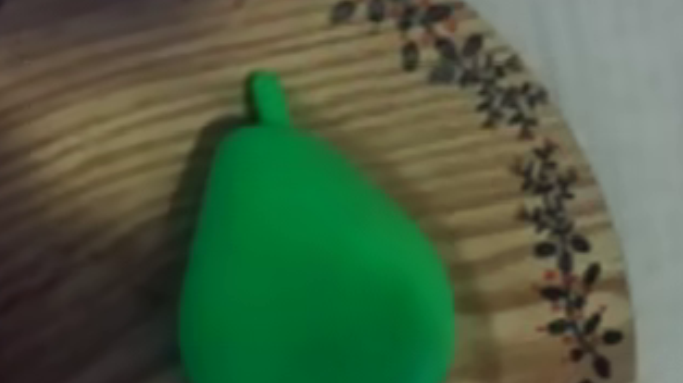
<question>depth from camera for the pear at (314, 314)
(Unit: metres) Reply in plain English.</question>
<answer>That's 0.195 metres.</answer>
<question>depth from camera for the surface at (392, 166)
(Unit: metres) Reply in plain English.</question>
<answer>Somewhere near 0.257 metres.</answer>
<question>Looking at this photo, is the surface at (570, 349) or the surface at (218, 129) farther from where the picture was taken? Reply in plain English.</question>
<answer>The surface at (570, 349) is more distant.</answer>
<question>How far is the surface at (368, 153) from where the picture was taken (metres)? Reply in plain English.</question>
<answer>It's about 0.254 metres away.</answer>
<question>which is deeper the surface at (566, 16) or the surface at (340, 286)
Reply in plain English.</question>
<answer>Looks like the surface at (566, 16).</answer>
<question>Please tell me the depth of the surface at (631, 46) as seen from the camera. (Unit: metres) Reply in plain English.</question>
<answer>0.292 metres or so.</answer>
